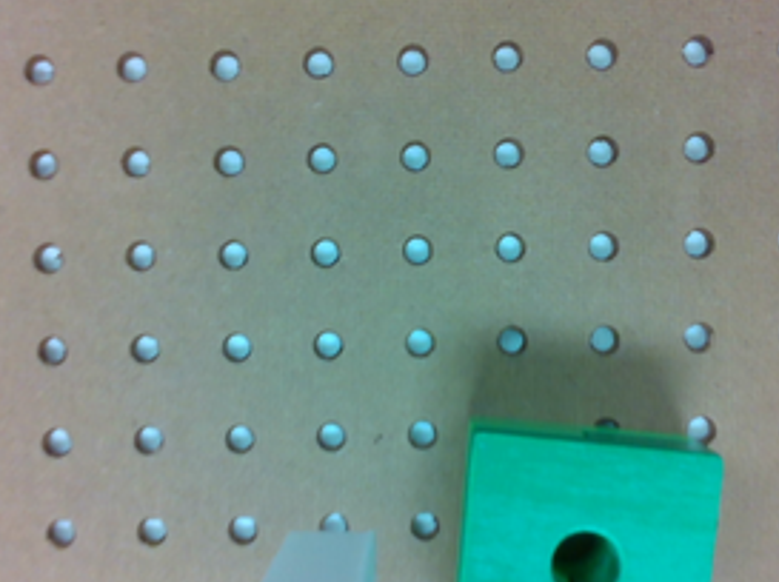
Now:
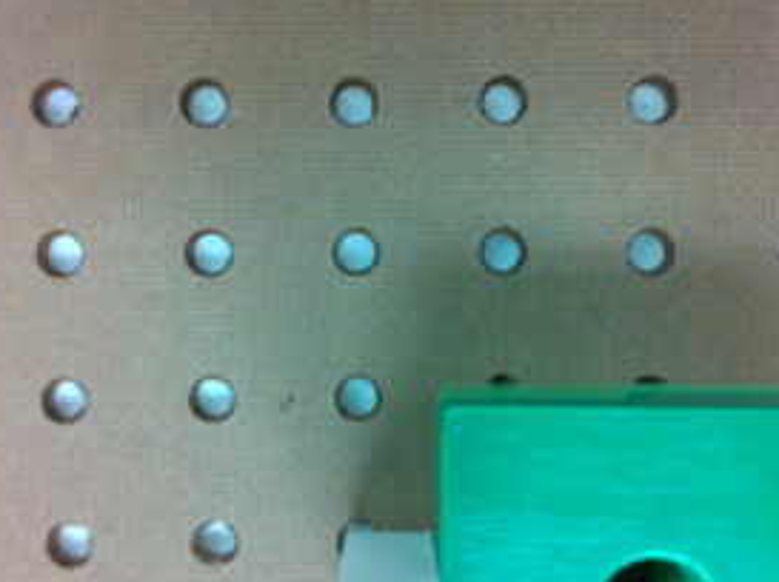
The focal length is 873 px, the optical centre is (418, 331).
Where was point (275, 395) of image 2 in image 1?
[370, 434]
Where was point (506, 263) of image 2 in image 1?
[514, 347]
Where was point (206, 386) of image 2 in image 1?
[326, 428]
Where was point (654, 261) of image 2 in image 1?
[607, 344]
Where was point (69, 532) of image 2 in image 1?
[242, 521]
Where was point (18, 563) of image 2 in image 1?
[210, 542]
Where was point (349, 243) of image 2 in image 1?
[415, 336]
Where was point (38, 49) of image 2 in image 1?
[222, 223]
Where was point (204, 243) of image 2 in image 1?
[323, 338]
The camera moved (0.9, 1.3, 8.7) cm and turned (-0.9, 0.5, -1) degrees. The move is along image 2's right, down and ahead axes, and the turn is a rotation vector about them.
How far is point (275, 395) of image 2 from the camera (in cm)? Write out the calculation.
Match in image 1: (370, 434)
Lens distortion: small
With the camera's turn undone = (370, 434) rotated by (0.9, -0.5, 1) degrees = (361, 419)
Parallax in x = 361 - 275 = 86 px
Pixels from centre = 361 - 418 = -57 px
Depth = (focal length * move right - pixels from centre * move ahead) / parallax = (873 * 0.9 - (-57) * 8.7) / 86 = (785.7 - (-495.9)) / 86 = 1281.6 / 86 = 14.9 cm
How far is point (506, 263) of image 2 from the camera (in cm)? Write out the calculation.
Match in image 1: (514, 347)
Lens distortion: small
With the camera's turn undone = (514, 347) rotated by (0.9, -0.5, 1) degrees = (506, 335)
Parallax in y = 335 - 263 = 72 px
Pixels from centre = 335 - 331 = 4 px
Depth = (focal length * move down - pixels from centre * move ahead) / parallax = (873 * 1.3 - 4 * 8.7) / 72 = (1134.9 - 34.8) / 72 = 1100.1 / 72 = 15.3 cm
